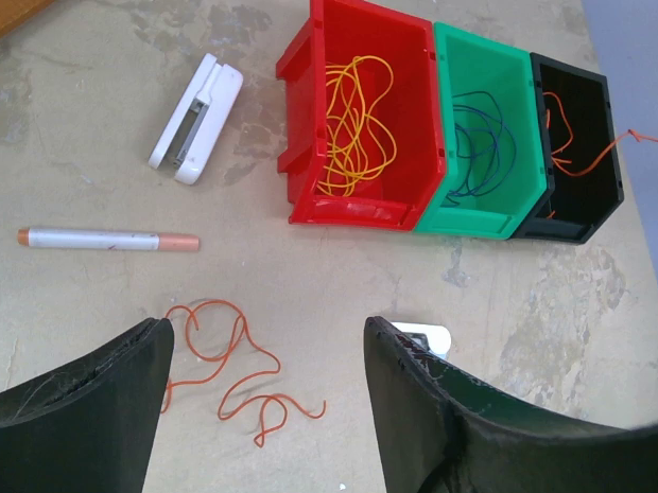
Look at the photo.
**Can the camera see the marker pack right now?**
no

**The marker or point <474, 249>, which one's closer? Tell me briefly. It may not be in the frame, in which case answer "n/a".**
Between point <474, 249> and the marker, the lens is nearest to the marker.

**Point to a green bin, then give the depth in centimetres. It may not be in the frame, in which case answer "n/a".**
<470, 218>, 43.8 centimeters

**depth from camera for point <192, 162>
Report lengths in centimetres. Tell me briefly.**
Point <192, 162> is at a depth of 33.3 centimeters.

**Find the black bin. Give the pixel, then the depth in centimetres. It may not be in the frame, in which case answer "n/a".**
<613, 151>, 51.0 centimeters

